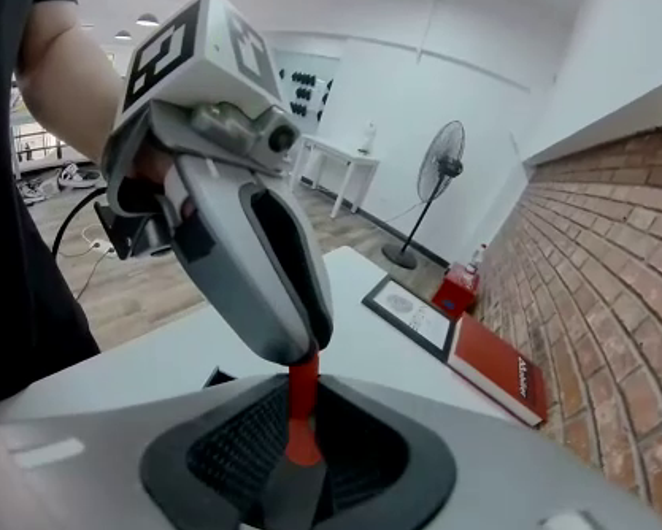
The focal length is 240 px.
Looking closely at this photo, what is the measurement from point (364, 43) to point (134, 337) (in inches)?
148.67

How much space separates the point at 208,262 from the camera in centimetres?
8.5

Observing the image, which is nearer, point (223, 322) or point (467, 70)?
point (223, 322)

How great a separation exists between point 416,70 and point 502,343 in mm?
2986

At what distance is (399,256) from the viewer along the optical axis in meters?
2.583

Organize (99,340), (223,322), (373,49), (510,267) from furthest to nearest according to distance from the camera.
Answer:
(373,49) > (510,267) > (99,340) > (223,322)

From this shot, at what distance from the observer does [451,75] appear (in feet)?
6.613

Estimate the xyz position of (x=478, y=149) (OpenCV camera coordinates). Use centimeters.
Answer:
(155.1, -117.5, 214.9)

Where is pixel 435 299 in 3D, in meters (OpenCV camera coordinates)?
(0.656, 0.213, 1.440)

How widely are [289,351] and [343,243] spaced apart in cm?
235.0

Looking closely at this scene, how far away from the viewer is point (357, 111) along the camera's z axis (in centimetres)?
277.1

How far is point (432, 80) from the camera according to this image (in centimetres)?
214.9

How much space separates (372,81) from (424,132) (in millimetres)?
956

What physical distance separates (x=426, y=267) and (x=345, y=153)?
61.51 inches

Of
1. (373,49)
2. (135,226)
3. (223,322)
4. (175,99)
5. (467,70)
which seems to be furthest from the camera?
(373,49)

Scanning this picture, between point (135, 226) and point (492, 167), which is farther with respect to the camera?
point (492, 167)

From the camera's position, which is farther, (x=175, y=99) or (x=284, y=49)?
(x=284, y=49)

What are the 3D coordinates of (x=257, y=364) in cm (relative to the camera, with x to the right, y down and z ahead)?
(-9.9, 13.8, 30.5)

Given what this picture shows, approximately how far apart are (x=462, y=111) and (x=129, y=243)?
2.966m

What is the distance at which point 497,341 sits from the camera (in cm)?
49.2

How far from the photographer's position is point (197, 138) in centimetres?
9.0

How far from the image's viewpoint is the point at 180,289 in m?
1.210

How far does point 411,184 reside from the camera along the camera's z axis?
269.7 centimetres
